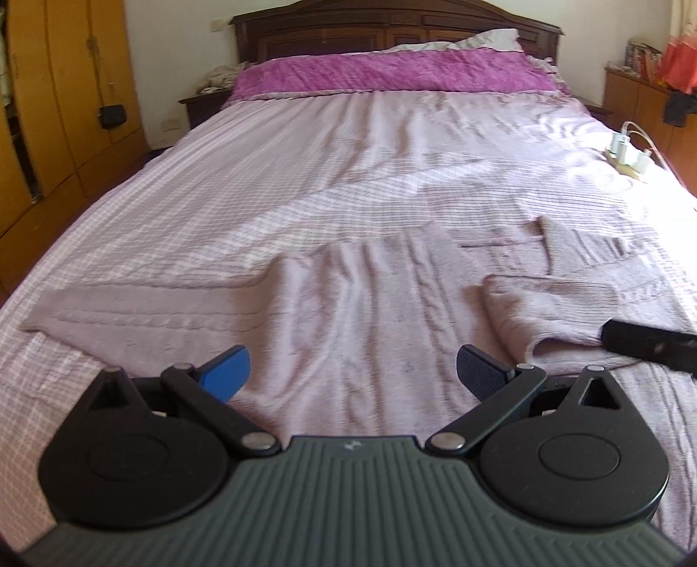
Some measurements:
In this photo, does the cardigan at (370, 313) lie less than 17 inches from the point the shot was taken from? Reply YES or NO.
Answer: YES.
Is the bed at (305, 153) at a shallower depth than point (355, 260)? Reply YES or NO.
Answer: NO.
what depth is point (473, 319) at
[inches]
Answer: Looks like 10.6 inches.
Which has the larger distance to the camera, point (587, 304) or point (127, 123)?
Answer: Point (127, 123) lies farther out.
30 inches — is point (570, 204) closer than that to the camera? Reply YES or NO.
Answer: YES.
